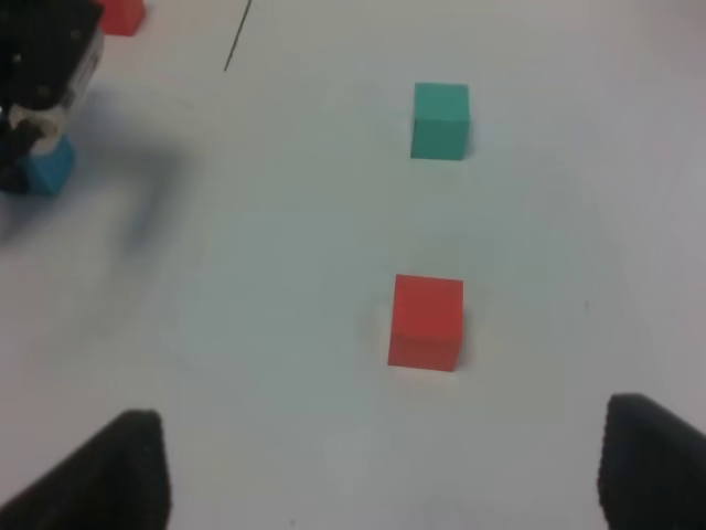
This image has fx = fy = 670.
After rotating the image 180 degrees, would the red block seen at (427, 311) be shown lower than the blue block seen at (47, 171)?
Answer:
no
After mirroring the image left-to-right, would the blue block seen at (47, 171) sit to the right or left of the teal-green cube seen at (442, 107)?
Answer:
right
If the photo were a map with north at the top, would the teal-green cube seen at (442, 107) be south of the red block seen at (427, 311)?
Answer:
no
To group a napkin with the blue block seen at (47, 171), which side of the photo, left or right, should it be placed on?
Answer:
left
